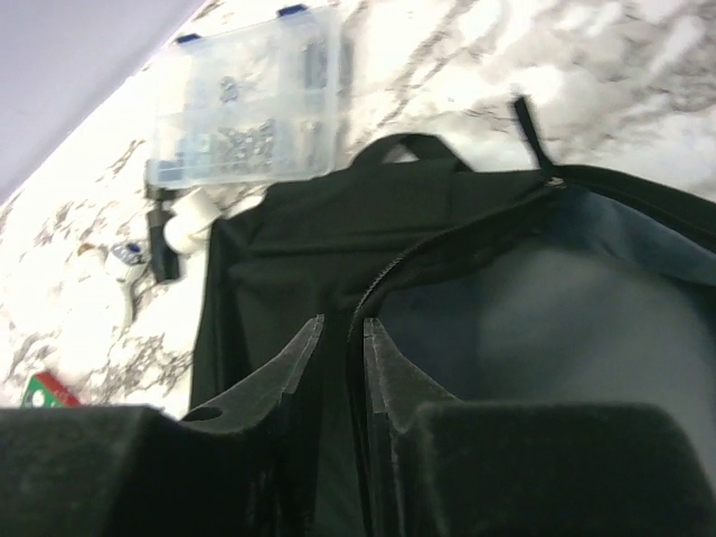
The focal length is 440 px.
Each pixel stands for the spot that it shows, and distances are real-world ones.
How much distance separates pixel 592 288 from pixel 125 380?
0.47m

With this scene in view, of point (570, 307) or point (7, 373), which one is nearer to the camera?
point (570, 307)

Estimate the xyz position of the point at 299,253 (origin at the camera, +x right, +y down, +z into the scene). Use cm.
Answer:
(-4.6, -1.4, 32.7)

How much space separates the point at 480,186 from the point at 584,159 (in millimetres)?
81

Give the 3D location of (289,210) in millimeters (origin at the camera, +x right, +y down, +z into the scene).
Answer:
(-57, -48, 343)

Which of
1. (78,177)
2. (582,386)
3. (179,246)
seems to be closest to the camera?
(582,386)

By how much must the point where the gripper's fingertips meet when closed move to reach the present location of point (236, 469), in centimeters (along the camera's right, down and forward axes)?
(-0.9, 0.3, -9.9)

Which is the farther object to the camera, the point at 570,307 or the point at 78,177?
the point at 78,177

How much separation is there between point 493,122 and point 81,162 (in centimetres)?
49.7

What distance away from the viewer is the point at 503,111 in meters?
0.33

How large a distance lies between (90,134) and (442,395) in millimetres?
604

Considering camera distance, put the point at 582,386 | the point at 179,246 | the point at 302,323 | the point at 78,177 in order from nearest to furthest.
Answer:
the point at 582,386
the point at 302,323
the point at 179,246
the point at 78,177

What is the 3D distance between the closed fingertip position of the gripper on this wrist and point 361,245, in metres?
0.16

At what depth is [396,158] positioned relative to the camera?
13.91 inches

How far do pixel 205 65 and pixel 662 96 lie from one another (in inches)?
15.85

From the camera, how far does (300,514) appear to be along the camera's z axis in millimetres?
85

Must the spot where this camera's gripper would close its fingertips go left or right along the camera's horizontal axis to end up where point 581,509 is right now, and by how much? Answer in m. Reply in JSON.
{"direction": "right", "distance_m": 0.020}

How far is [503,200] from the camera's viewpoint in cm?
27.7

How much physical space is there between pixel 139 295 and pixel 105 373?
0.10m

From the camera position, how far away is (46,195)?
56.8 cm

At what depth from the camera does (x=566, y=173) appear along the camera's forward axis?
26.4 centimetres

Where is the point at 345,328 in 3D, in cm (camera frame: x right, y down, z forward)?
(-1.2, 4.0, 31.1)

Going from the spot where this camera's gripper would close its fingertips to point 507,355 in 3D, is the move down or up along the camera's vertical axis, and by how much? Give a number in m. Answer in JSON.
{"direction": "down", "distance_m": 0.036}

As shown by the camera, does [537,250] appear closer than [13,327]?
Yes

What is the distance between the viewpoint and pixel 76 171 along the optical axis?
0.54 m

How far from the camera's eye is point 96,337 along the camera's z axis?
511 mm

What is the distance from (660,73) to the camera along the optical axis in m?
0.28
